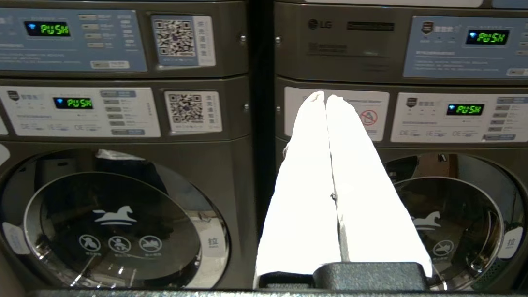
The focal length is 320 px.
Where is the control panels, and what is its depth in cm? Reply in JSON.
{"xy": [490, 47], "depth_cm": 54.3}
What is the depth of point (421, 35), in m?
0.532
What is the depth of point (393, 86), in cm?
57.8
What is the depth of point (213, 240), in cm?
77.9
